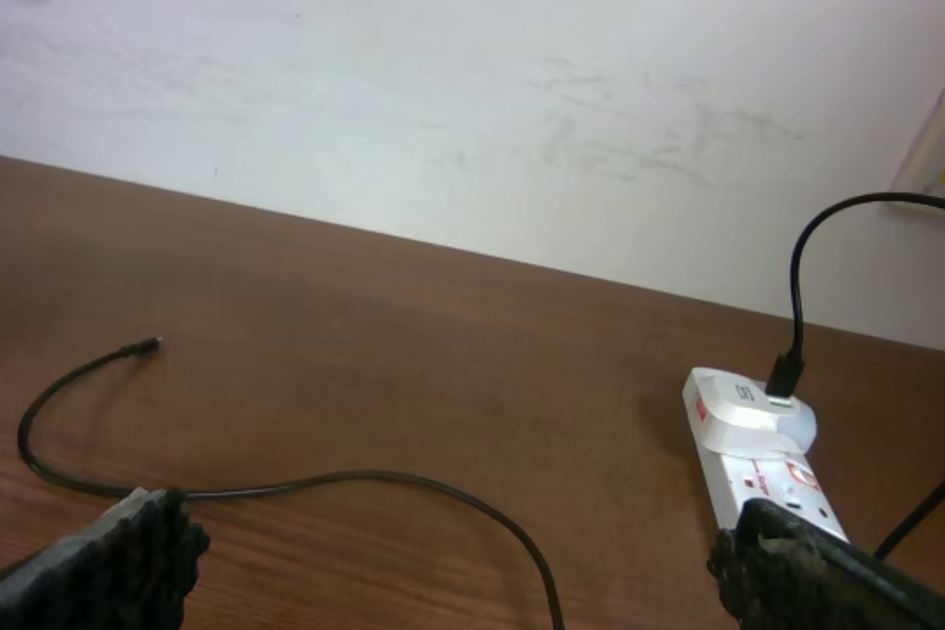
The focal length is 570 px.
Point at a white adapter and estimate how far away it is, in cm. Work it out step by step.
Location: (753, 427)
Edges: (704, 471), (810, 443)
Span in pixels = √((810 − 704)² + (471 − 443)²) = 110 px
Actual span ≈ 6.5 cm
Depth = focal length × actual span ÷ span in pixels = 570 × 6.5 ÷ 110 = 33.7 cm
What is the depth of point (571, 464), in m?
0.362
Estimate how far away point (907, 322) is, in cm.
60.1
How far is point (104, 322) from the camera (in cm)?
41.3
